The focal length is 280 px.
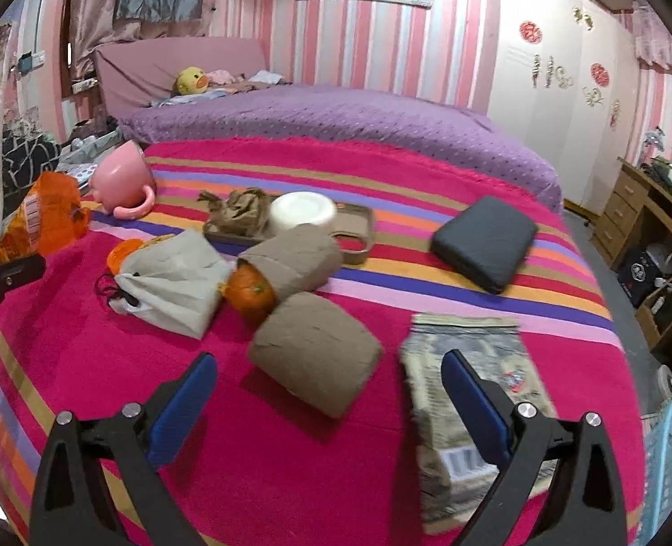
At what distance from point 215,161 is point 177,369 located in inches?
11.89

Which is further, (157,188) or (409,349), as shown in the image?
(157,188)

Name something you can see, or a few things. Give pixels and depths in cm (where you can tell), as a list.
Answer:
- blue basket [666, 475]
- cardboard roll [315, 358]: 12.0 cm
- grey wrapper [437, 412]: 11.6 cm

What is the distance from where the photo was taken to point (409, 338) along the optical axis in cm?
15.4

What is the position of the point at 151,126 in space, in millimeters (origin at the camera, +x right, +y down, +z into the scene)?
(-880, -705, 973)

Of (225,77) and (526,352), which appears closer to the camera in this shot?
(526,352)

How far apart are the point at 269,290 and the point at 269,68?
3.201 metres

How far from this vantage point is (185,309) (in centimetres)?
14.6

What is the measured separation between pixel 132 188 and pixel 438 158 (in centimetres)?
86.2

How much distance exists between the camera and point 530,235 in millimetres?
240

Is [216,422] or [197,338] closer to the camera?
[216,422]

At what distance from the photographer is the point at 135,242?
198 millimetres

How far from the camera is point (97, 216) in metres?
0.240

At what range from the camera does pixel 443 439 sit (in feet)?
0.344

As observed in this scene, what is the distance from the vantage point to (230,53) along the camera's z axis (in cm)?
177.2

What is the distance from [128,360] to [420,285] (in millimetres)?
206

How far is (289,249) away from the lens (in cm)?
16.7

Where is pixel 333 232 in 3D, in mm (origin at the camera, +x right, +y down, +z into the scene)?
(-2, -35, 240)
